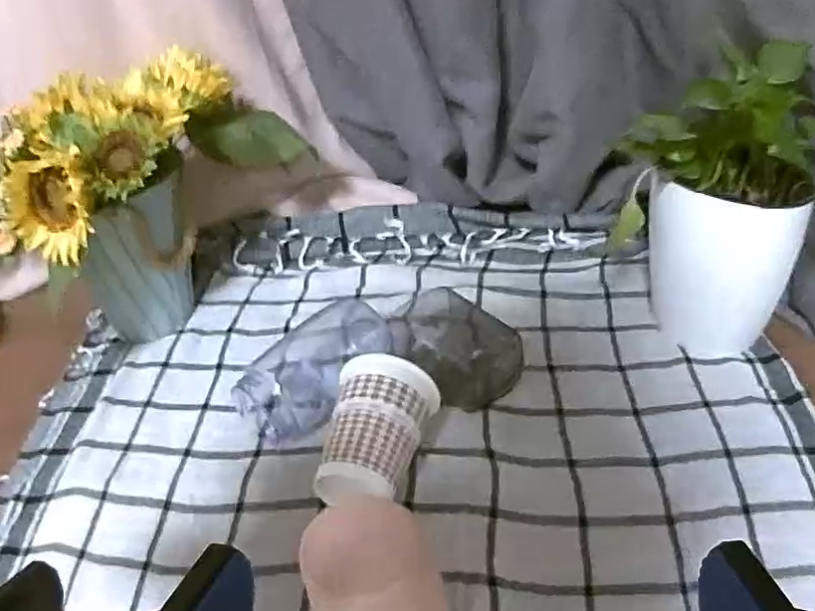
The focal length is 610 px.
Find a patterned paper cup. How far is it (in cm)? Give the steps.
Location: (385, 409)
Opposite edges: (332, 423), (419, 444)
Size in the image = sqrt((419 - 332)**2 + (444 - 423)**2) = 89 px
Real size ~ 5.8 cm
Depth = focal length * real size / size in the image = 610 * 5.8 / 89 = 39.8 cm
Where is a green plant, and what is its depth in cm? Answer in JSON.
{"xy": [733, 126], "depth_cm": 41.0}
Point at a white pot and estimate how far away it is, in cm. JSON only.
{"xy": [722, 261], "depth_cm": 44.0}
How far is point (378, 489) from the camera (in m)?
0.370
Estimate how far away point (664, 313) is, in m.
0.523
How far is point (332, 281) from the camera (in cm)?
61.6
